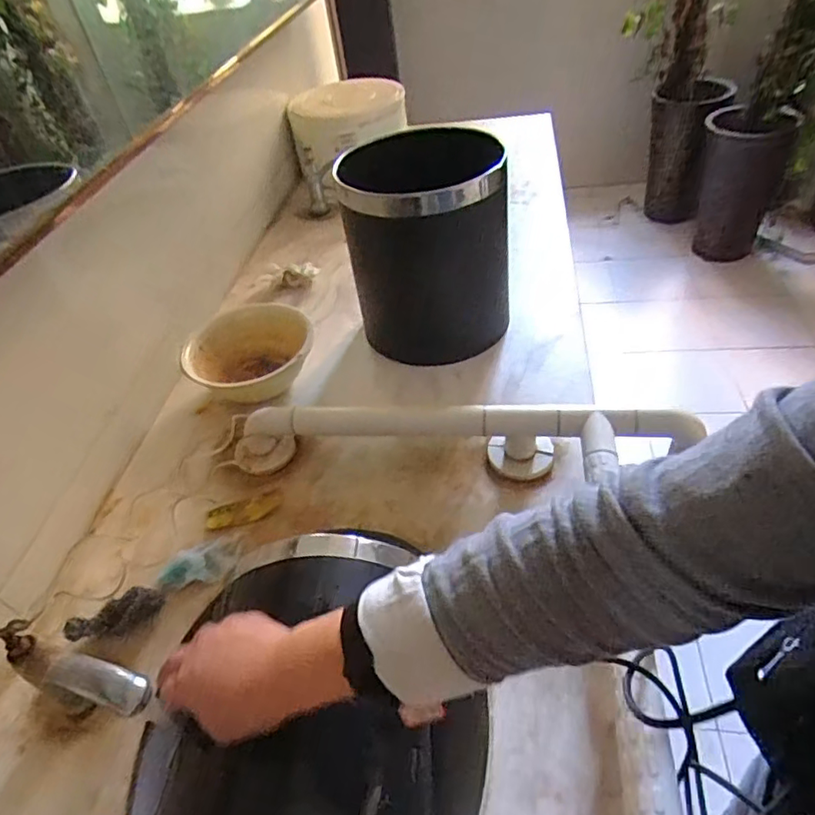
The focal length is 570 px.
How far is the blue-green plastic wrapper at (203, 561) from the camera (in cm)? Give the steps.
Edge pixels: (156, 579), (240, 553)
Real size ≈ 9.4 cm
Size in pixels = √((240 - 156)² + (579 - 553)²) = 88 px
Distance from the camera = focal length × real size / size in pixels = 570 × 9.4 / 88 = 60.9 cm
